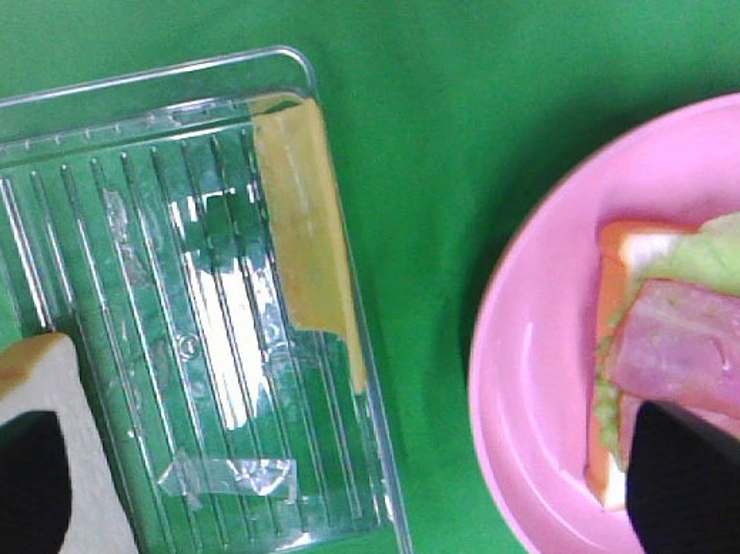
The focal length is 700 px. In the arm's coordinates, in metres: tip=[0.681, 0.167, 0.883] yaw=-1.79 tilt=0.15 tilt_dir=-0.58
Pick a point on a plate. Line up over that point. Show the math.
Plate: pixel (726, 153)
Spot straight below the gripper: (320, 269)
Gap right in the image ≈ 0.148 m
Gap up in the image ≈ 0.045 m
Image right, in the arm's axes = (cos(yaw), sin(yaw)) = (cos(-1.79), sin(-1.79)) = (-0.217, -0.976)
Image up, in the arm's axes = (-sin(yaw), cos(yaw)) = (0.976, -0.217)
Move = gap right · image right + gap up · image up = 0.148 · (-0.217, -0.976) + 0.045 · (0.976, -0.217) = (0.012, -0.154) m
Goal = tip + move = (0.681, 0.167) + (0.012, -0.154) = (0.693, 0.013) m
Length of the move = √(0.012² + (-0.154)²) = 0.154 m
Already lined up (within 0.02 m)? 0.154 ≥ 0.02, so no
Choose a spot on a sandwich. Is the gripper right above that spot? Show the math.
Sandwich: pixel (700, 323)
Spot straight below the gripper: (320, 269)
Gap right in the image ≈ 0.132 m
Gap up in the image ≈ -0.013 m
Image right, in the arm's axes = (cos(yaw), sin(yaw)) = (cos(-1.79), sin(-1.79)) = (-0.217, -0.976)
Image up, in the arm's axes = (-sin(yaw), cos(yaw)) = (0.976, -0.217)
Move = gap right · image right + gap up · image up = 0.132 · (-0.217, -0.976) + (-0.013) · (0.976, -0.217) = (-0.041, -0.126) m
Goal = tip + move = (0.681, 0.167) + (-0.041, -0.126) = (0.640, 0.041) m
Length of the move = √((-0.041)² + (-0.126)²) = 0.133 m
Lined up (within 0.02 m)? 0.133 ≥ 0.02, so no
